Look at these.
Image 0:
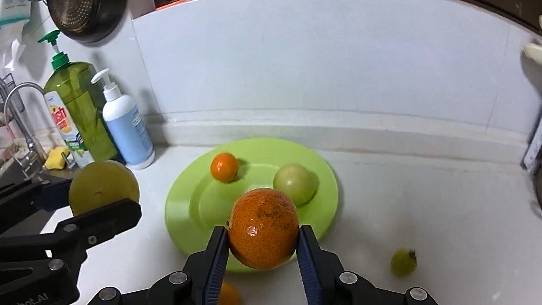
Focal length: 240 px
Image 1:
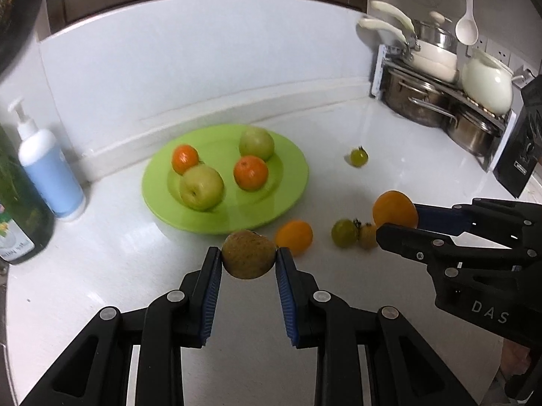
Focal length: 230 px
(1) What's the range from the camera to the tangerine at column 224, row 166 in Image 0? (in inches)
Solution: about 12.3 in
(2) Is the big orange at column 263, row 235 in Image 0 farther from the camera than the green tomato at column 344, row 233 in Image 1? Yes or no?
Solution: no
